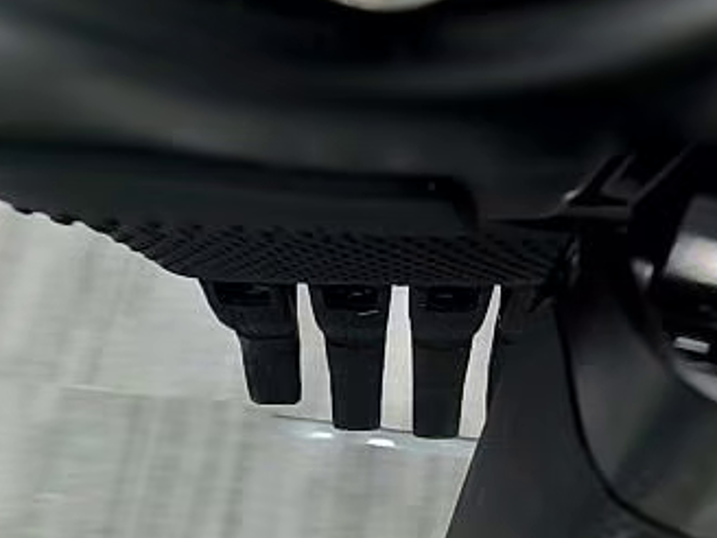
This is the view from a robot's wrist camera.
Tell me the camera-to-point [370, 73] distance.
5.1 centimetres
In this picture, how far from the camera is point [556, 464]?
5.7 centimetres
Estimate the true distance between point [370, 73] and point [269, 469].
57.5 centimetres
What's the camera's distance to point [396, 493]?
56.6 centimetres
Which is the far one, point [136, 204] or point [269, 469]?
point [269, 469]
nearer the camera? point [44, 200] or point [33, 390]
point [44, 200]
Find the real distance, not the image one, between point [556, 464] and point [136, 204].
4.6 centimetres
